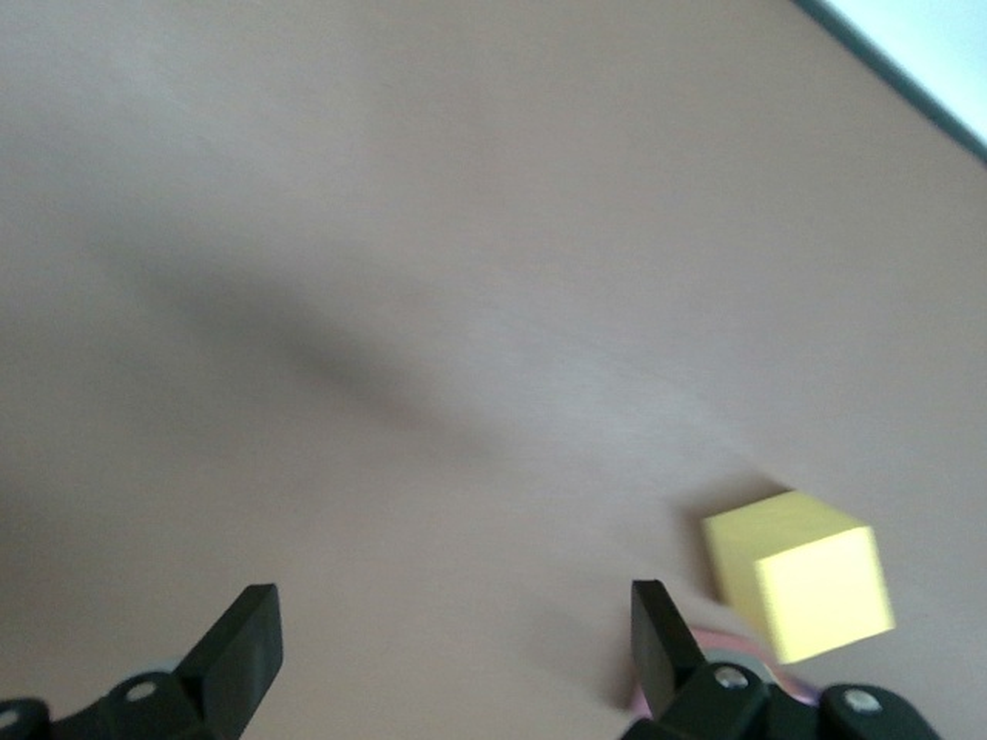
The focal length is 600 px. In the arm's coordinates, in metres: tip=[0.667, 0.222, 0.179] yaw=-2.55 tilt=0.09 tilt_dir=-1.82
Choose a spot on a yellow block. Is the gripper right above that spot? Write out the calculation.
Yellow block: at (796, 563)
Going straight down, the gripper lands at: (454, 458)
Error right in the picture ~ 0.174 m
Error up in the picture ~ -0.048 m
Picture right, in the arm's axes = (cos(yaw), sin(yaw)) = (cos(-2.55), sin(-2.55)) = (-0.830, -0.558)
Picture up, in the arm's axes = (-sin(yaw), cos(yaw)) = (0.558, -0.830)
Move = error right * picture right + error up * picture up = 0.174 * (-0.830, -0.558) + (-0.048) * (0.558, -0.830) = (-0.171, -0.057) m
Target = tip + move = (0.667, 0.222) + (-0.171, -0.057) = (0.496, 0.165) m
Length of the move = sqrt((-0.171)**2 + (-0.057)**2) = 0.180 m
Lined up (within 0.02 m)? 0.180 >= 0.02, so no
